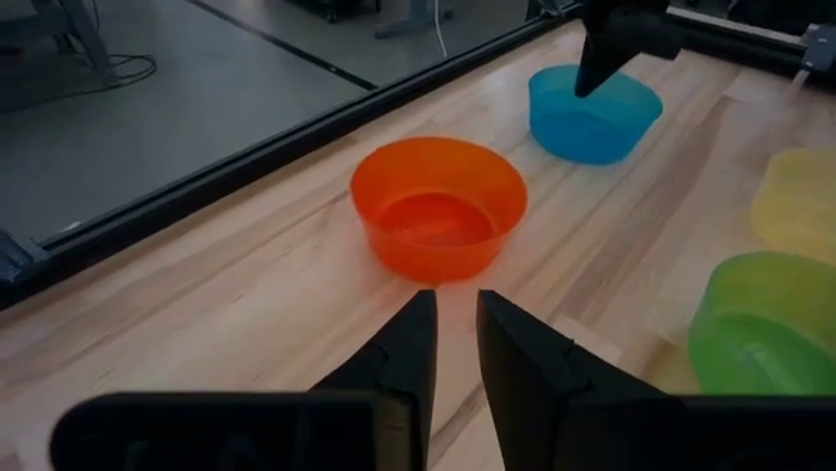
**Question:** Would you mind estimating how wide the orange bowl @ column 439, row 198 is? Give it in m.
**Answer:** 0.117 metres.

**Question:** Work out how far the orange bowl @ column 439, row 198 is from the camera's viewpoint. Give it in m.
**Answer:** 0.342 metres.

